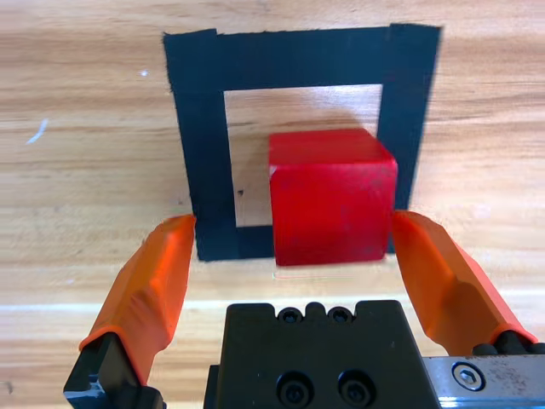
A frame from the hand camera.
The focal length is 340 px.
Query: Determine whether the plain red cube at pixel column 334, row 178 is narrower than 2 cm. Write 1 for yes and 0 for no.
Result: 0
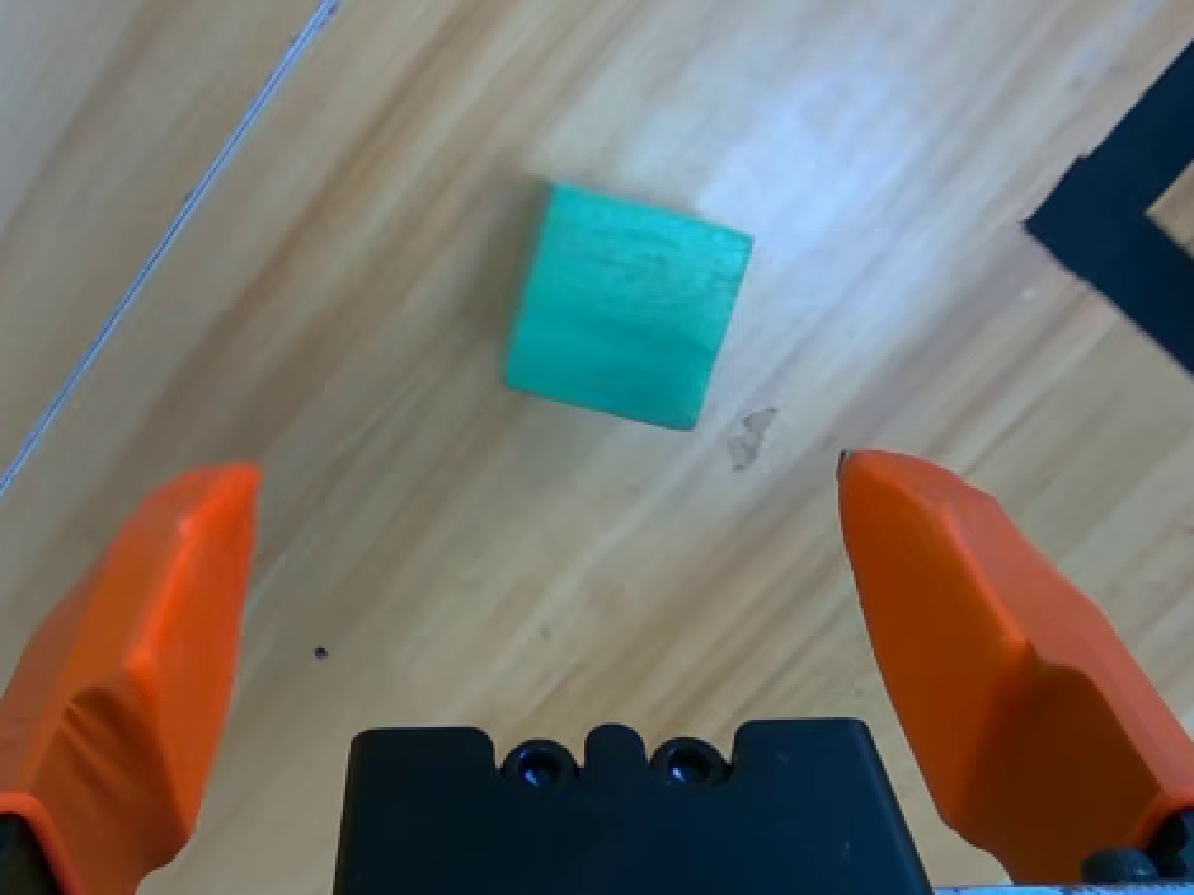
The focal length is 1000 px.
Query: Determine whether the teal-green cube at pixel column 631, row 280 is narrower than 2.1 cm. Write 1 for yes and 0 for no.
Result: 0
